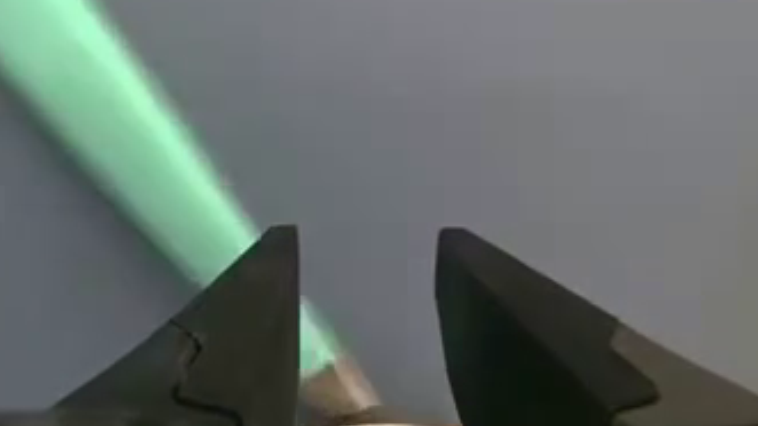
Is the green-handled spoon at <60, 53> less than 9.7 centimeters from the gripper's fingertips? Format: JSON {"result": true}
